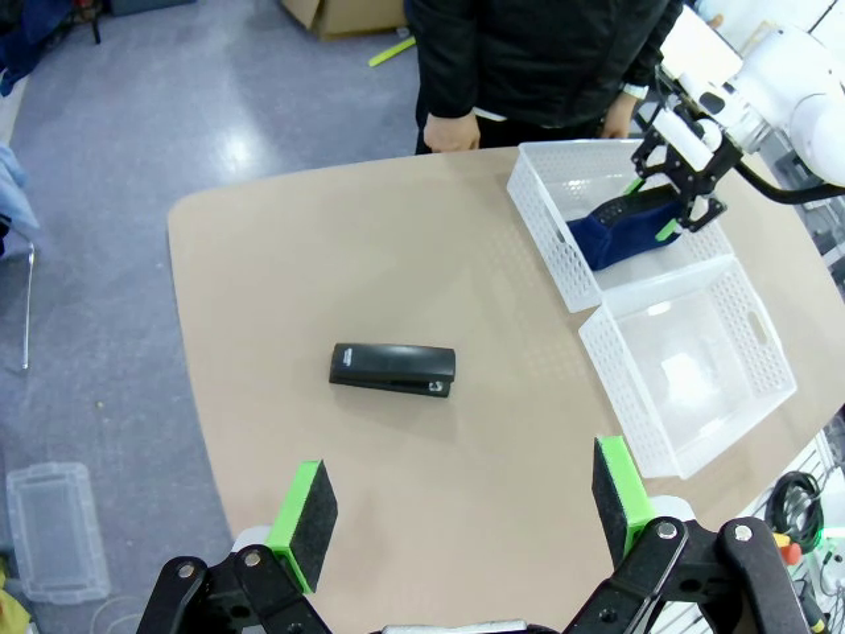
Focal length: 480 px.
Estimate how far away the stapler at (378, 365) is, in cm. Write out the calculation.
Real size ≈ 11.3 cm
Edge pixels: (331, 361), (455, 374)
Size in the image = sqrt((455 - 331)^2 + (374 - 361)^2) = 125 px
Distance from the camera = focal length * real size / size in the image = 480 * 11.3 / 125 = 43.4 cm
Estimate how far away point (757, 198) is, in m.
0.81
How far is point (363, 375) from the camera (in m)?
0.43
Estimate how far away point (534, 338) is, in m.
0.53
